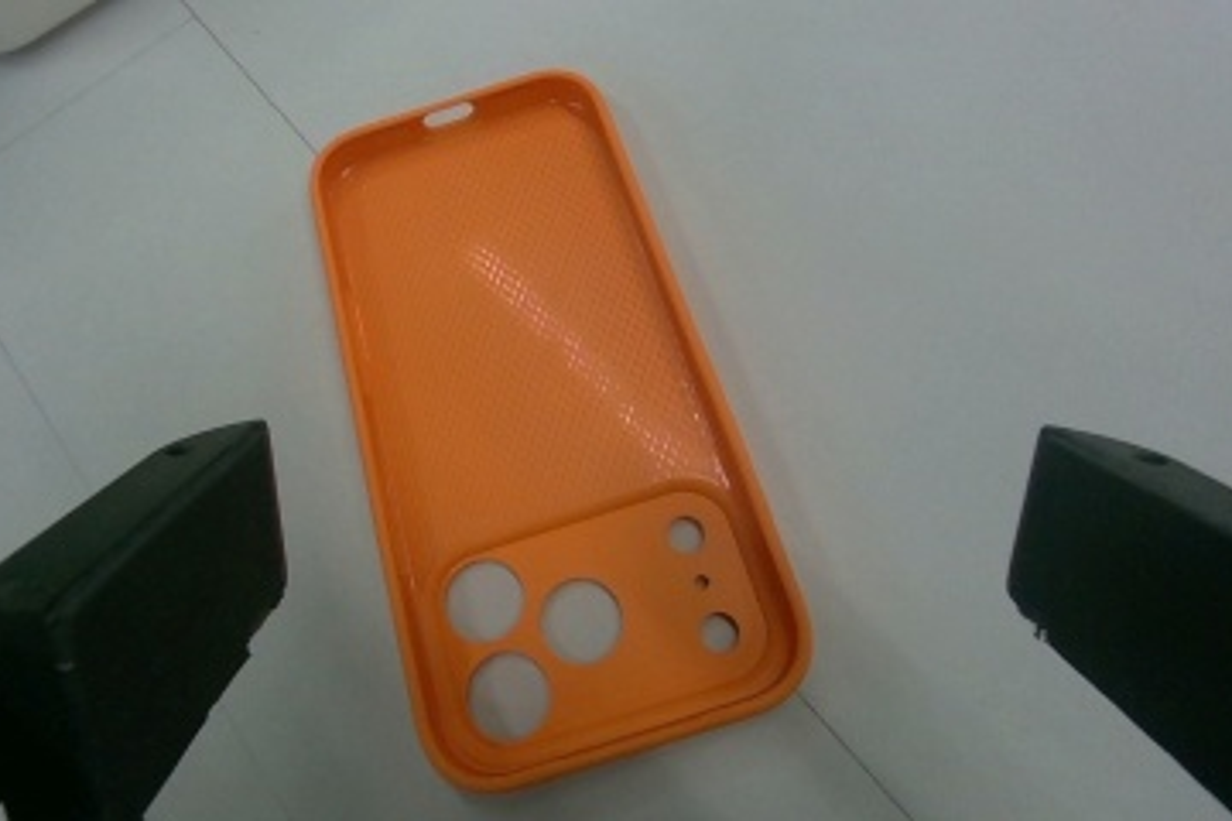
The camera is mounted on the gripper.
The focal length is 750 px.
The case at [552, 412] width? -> approximately 7.7 cm
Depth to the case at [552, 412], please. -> approximately 16.5 cm
